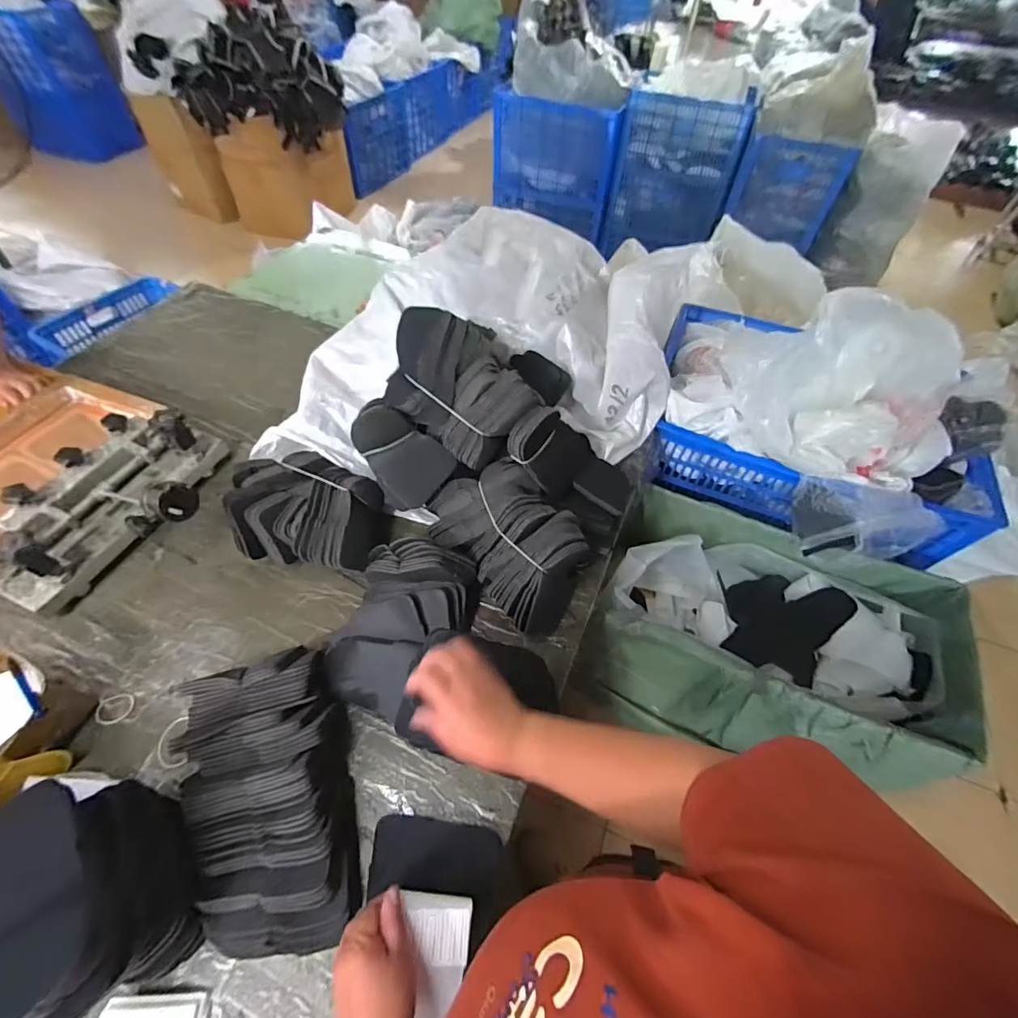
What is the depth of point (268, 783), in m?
0.486
